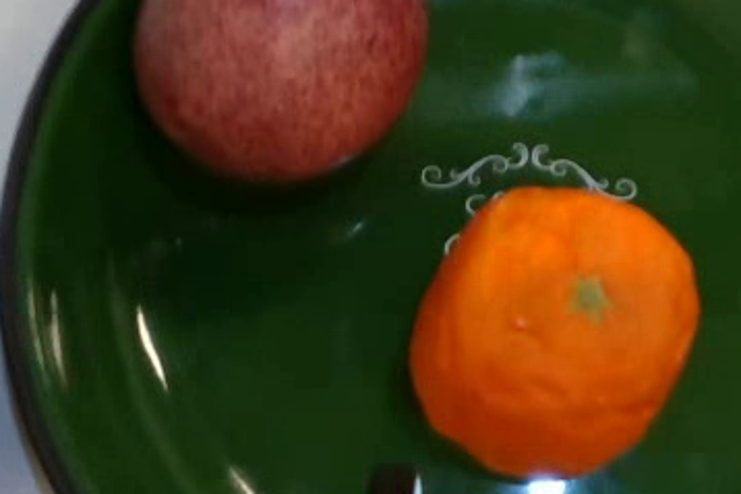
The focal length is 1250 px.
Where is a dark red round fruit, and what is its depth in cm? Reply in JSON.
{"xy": [280, 34], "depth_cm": 26.2}
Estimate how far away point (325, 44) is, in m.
0.265
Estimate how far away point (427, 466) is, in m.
0.290
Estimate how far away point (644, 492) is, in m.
0.293
